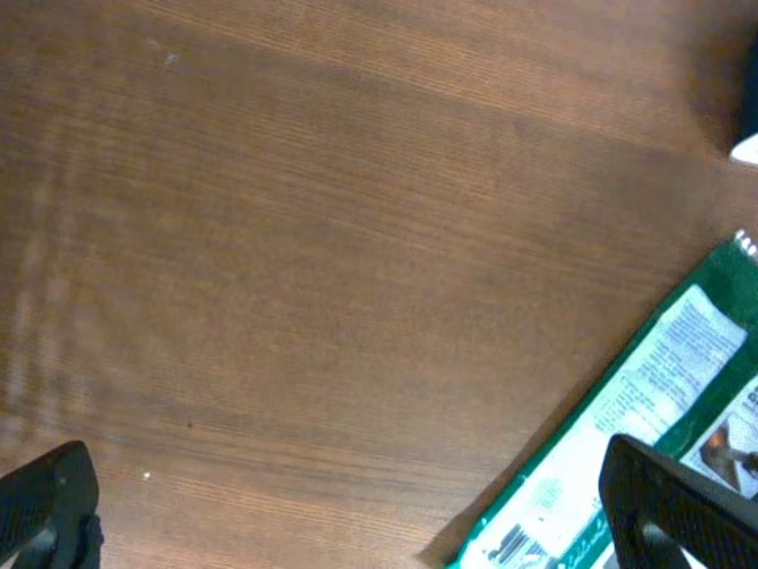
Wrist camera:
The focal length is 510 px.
[INFO] the thin green packet left/right from fingers: Right by 252mm.
[INFO] fingertip plane to the thin green packet: 207mm.
